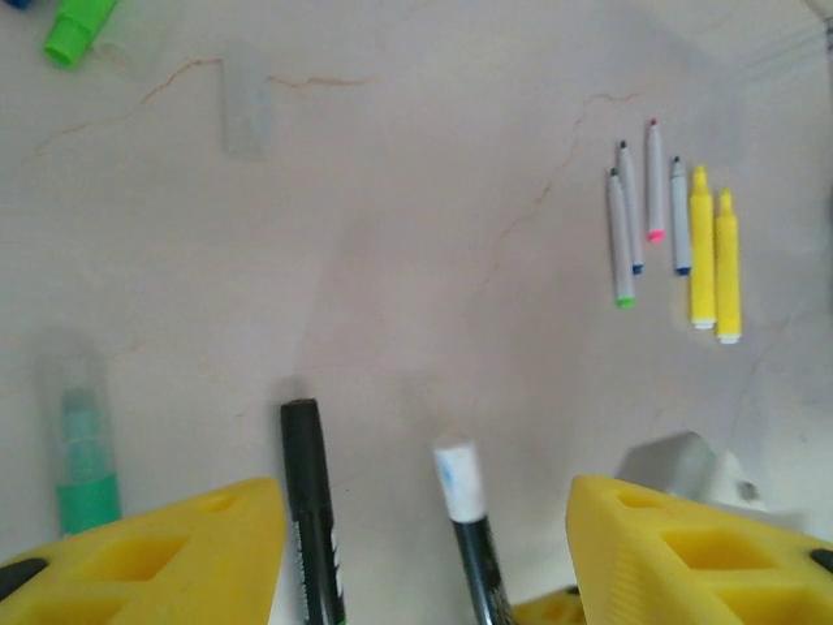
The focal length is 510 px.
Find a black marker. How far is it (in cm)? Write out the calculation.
Location: (305, 458)
Edge pixels: (292, 515), (332, 510)
Apparent span = √((332 − 292)² + (515 − 510)²) = 40 px
Real span ≈ 1.4 cm
Depth = focal length × real span ÷ apparent span = 510 × 1.4 ÷ 40 = 17.9 cm
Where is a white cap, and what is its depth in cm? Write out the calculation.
Location: (456, 452)
Edge pixels: (440, 481), (480, 474)
Apparent span = √((480 − 440)² + (481 − 474)²) = 41 px
Real span ≈ 1.6 cm
Depth = focal length × real span ÷ apparent span = 510 × 1.6 ÷ 41 = 19.9 cm
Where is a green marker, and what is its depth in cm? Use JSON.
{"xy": [80, 20], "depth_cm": 15.4}
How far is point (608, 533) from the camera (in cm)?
7.5
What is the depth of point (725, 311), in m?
0.381
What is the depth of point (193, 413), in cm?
17.4
